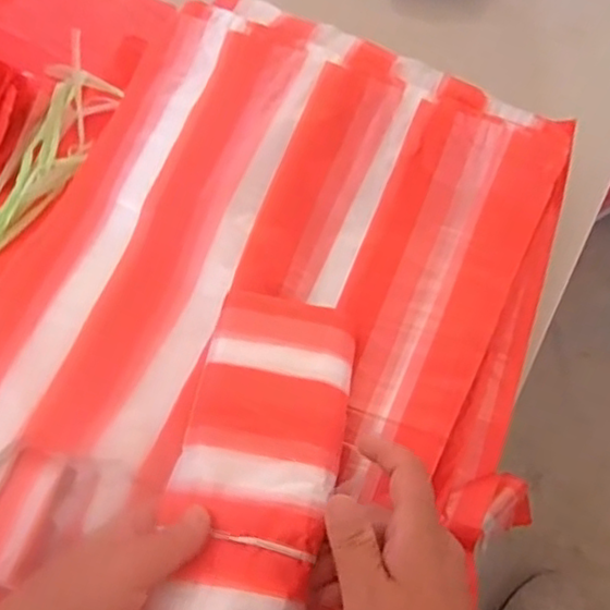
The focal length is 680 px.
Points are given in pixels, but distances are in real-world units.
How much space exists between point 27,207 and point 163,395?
0.620ft

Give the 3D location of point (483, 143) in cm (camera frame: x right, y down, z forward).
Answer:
(12.2, -10.6, 49.2)

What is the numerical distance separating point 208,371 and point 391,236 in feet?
0.531

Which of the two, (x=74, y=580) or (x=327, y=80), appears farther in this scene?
(x=327, y=80)

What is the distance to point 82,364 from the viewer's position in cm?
44.9

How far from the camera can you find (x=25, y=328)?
45.9cm

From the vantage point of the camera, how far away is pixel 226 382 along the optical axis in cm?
40.7

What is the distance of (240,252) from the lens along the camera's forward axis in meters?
0.469

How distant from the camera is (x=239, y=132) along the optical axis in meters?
0.491

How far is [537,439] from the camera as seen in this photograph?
944 millimetres

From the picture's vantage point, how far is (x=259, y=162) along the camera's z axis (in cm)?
48.3

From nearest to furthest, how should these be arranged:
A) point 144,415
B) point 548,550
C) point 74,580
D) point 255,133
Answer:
point 74,580 → point 144,415 → point 255,133 → point 548,550

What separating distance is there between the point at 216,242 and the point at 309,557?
22.2 cm

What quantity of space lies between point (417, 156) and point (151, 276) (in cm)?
20.0

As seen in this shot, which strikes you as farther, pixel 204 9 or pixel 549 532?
pixel 549 532

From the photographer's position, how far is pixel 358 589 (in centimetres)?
31.6

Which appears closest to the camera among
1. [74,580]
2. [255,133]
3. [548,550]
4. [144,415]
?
[74,580]

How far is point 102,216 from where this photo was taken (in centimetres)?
49.6

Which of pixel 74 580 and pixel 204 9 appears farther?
pixel 204 9

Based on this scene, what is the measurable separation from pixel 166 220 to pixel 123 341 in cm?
8.9

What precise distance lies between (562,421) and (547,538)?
16.5 centimetres

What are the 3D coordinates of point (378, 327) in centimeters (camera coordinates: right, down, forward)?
(4.9, 1.8, 46.3)

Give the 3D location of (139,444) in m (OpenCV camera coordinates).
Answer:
(-0.104, 0.090, 0.422)
